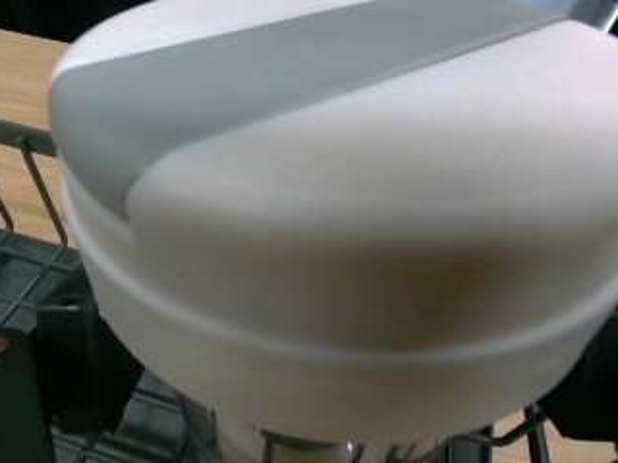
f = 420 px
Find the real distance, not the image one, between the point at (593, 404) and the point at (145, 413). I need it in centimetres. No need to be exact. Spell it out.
Fourteen centimetres.
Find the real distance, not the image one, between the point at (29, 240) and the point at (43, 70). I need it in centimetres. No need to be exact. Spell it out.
Twenty-six centimetres.
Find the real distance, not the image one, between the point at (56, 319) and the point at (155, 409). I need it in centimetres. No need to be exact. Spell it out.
Eleven centimetres.
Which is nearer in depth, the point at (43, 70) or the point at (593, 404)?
The point at (593, 404).
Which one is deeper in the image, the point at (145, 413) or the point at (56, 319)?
The point at (145, 413).
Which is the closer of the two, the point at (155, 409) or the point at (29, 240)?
The point at (155, 409).
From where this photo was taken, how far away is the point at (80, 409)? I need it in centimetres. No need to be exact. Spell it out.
Seven centimetres.
